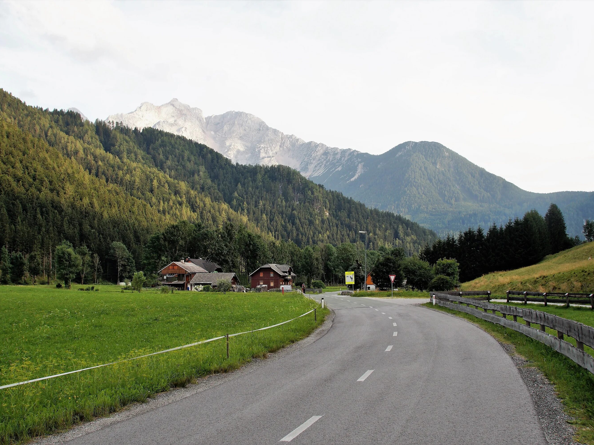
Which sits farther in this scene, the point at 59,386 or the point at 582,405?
the point at 59,386

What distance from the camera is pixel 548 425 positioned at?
7247 mm

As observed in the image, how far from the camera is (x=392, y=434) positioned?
6.73 metres

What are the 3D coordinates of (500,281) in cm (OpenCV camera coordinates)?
(2876, 843, 5828)

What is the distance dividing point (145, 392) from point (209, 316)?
66.7ft

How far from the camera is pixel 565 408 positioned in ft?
27.0

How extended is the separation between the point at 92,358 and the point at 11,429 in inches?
305

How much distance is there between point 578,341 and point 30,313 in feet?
115

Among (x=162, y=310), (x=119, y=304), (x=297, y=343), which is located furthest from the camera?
(x=119, y=304)

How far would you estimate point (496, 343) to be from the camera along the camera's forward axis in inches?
667

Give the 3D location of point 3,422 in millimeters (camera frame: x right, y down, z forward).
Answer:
(-5576, 3803, 7774)

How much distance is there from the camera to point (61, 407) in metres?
8.60

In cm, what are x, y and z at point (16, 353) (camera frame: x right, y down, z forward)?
(-1087, 508, 1586)

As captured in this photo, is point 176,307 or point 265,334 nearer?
point 265,334

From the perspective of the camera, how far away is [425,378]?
10.7m

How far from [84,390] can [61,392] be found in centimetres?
53

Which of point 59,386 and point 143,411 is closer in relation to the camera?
point 143,411

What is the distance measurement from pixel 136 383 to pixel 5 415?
9.64 feet

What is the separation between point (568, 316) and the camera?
25.3 m

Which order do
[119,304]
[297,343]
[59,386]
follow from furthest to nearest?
[119,304] > [297,343] > [59,386]

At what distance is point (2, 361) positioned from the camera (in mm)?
14328

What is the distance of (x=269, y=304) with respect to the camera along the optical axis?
42416 millimetres

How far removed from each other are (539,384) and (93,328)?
2250cm
